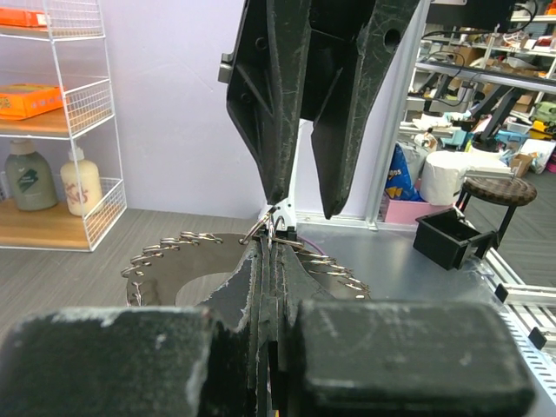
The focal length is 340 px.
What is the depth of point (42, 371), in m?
0.031
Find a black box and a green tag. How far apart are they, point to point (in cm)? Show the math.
Black box: at (445, 239), depth ≈ 72.7 cm
Green tag: at (29, 177), depth ≈ 76.6 cm
Gap across the image ≈ 93.2 cm
Depth gap = 76.6 − 72.7 = 3.9 cm
Total distance = √(gap across the image² + depth gap²) = √(93.2² + 3.9²) = 93.3 cm
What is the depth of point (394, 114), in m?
0.781
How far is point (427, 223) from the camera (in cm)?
76.7
